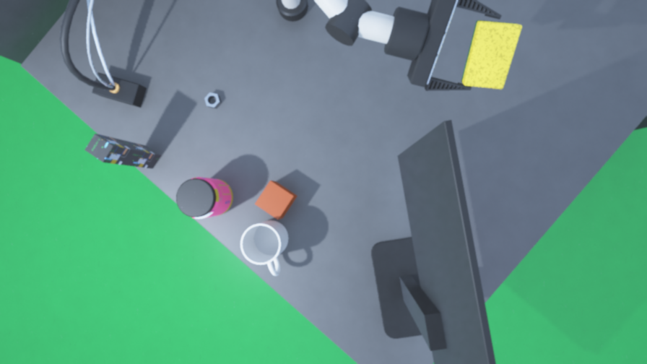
Q1. Please determine how far apart the monitor at x=438, y=259 and the spot at pixel x=146, y=180 are. Roughly is fine.
A1. about 1625 millimeters

Q2. how far apart the mug at x=265, y=243 and the nut at x=209, y=99
Roughly is fine.
A2. about 367 millimeters

Q3. Looking at this photo, is the box at x=121, y=152 or the nut at x=209, y=99 farther from where the picture was taken?
A3. the nut

Q4. In this picture, how far from the camera is the monitor at x=438, y=259? Roughly is fine.
A4. about 528 millimeters

Q5. depth of the spot at pixel x=100, y=157
Roughly is fine.
A5. about 713 millimeters

